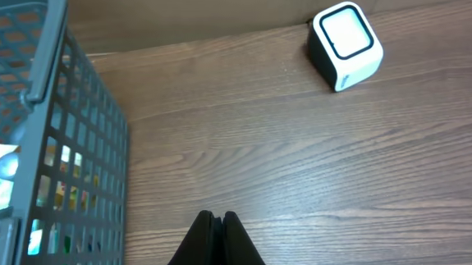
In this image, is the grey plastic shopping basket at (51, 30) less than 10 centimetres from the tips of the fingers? No
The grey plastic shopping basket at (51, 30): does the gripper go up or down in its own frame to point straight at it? Up
